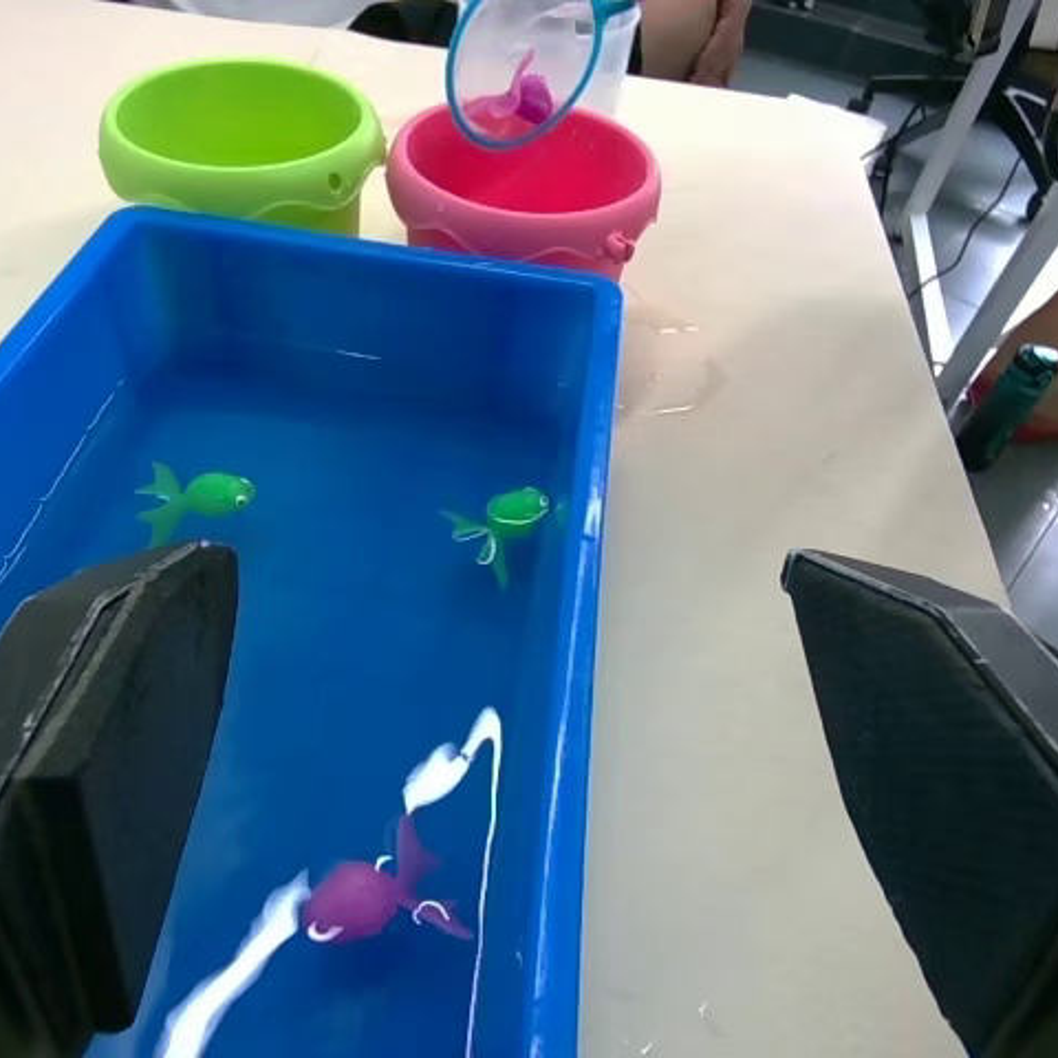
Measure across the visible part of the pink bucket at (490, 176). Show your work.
Physical size ≈ 11.2 cm
Edge pixels: (388, 160), (657, 204)
Size in the image = √((657 − 388)² + (204 − 160)²) = 273 px
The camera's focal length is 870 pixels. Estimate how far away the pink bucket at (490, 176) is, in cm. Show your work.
Distance from the camera = focal length × physical size / size in the image = 870 × 11.2 / 273 = 35.7 cm
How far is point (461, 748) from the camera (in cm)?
24.6
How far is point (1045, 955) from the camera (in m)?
0.06
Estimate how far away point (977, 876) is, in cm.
6.5
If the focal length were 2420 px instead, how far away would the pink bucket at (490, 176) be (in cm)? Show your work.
Distance from the camera = focal length × physical size / size in the image = 2420 × 11.2 / 273 = 99.3 cm
